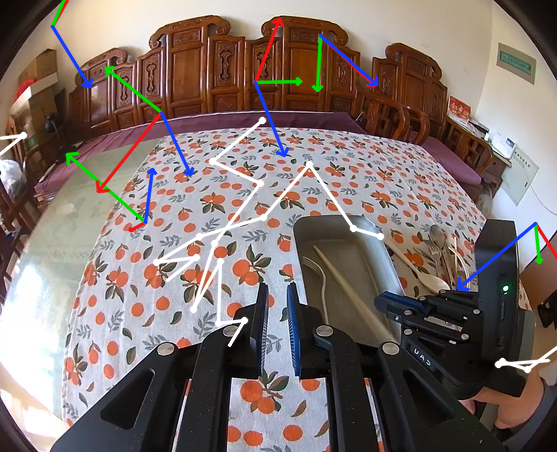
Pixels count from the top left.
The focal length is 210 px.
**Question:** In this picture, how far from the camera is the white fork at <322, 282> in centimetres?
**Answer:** 28.1 cm

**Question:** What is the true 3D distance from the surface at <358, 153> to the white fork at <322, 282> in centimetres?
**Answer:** 43.3 cm

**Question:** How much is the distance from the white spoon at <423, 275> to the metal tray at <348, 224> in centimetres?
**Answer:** 15.8 cm

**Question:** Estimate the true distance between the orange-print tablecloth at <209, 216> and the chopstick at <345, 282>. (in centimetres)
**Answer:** 24.4 cm

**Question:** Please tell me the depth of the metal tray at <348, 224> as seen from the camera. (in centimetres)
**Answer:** 30.5 cm

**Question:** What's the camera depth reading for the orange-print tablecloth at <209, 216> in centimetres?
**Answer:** 35.4 cm

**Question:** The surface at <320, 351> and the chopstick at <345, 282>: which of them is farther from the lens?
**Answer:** The chopstick at <345, 282>

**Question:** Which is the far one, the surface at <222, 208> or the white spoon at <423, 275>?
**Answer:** The surface at <222, 208>

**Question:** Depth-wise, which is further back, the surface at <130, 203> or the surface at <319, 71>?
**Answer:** The surface at <319, 71>

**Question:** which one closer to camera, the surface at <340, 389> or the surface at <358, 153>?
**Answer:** The surface at <340, 389>

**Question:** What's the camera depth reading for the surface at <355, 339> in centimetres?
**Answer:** 22.9 cm

